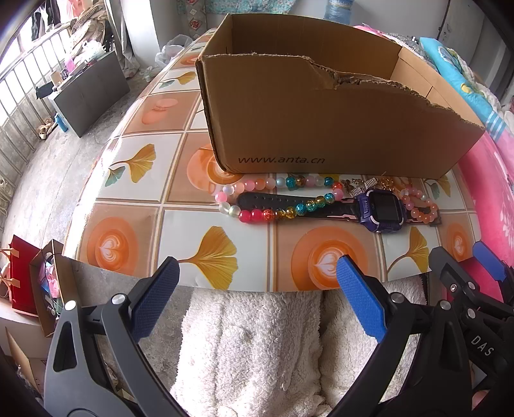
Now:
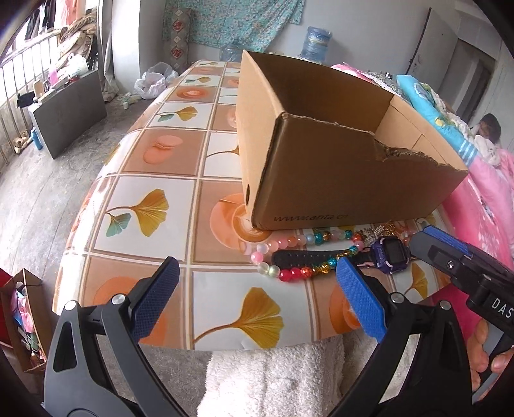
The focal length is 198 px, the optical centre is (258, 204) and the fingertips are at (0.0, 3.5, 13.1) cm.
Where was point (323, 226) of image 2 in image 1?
[301, 172]
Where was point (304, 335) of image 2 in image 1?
[259, 282]
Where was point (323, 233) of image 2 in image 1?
[296, 177]
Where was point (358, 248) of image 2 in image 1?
[335, 196]
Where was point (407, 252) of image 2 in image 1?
[403, 212]
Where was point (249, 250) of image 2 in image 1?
[217, 191]
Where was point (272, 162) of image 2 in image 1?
[209, 102]
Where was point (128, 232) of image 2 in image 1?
[121, 181]
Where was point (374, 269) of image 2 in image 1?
[356, 224]
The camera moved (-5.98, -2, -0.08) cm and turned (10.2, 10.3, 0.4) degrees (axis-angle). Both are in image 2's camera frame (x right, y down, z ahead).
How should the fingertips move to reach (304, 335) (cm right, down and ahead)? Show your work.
Match in image 1: (259, 282)
Lens distortion: too large to triangulate
Depth by eye: about 12.7 cm
Right of the camera: about 3.6 cm
Down from the camera: about 10.3 cm
Offset = (right, down, depth) - fingertips = (3.6, 10.3, 12.7) - (0.0, 3.5, 13.1) = (3.6, 6.8, -0.4) cm
Between the fingers? no
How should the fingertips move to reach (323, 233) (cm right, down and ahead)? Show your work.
Match in image 1: (296, 177)
Lens distortion: small
With the camera's turn undone = (296, 177) rotated by (-10.2, -10.3, -0.4) degrees = (260, 213)
Disparity in x = 260 - 323 = -63 px
Pixels from centre = 260 - 258 = 2 px
Depth = (focal length * move right - pixels from centre * move ahead) / disparity = (198 * (-5.98) - 2 * (-0.08)) / (-63) = (-1184.04 - (-0.16)) / (-63) = -1183.88 / (-63) = 18.8 cm
Right of the camera: about 6.5 cm
Down from the camera: about 2.9 cm
Offset = (right, down, depth) - fingertips = (6.5, 2.9, 18.8) - (0.0, 3.5, 13.1) = (6.5, -0.6, 5.7) cm
Between the fingers? no
